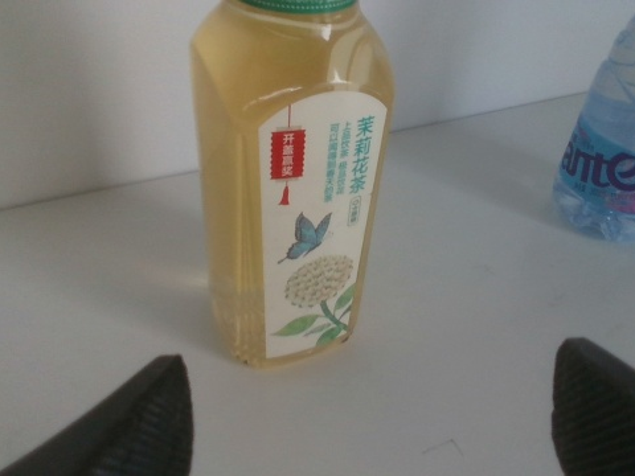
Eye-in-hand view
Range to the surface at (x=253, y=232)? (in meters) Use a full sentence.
The surface at (x=253, y=232) sits 0.20 m from the camera.

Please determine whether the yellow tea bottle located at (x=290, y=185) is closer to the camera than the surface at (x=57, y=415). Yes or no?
yes

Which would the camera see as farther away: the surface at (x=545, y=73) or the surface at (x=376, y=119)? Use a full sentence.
As for the surface at (x=545, y=73) and the surface at (x=376, y=119), the farther away is the surface at (x=545, y=73).

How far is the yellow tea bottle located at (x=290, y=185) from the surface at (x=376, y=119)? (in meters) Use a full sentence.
The direct distance between the yellow tea bottle located at (x=290, y=185) and the surface at (x=376, y=119) works out to 0.03 m.

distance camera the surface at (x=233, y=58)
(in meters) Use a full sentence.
Seen from the camera, the surface at (x=233, y=58) lies at a depth of 0.17 m.

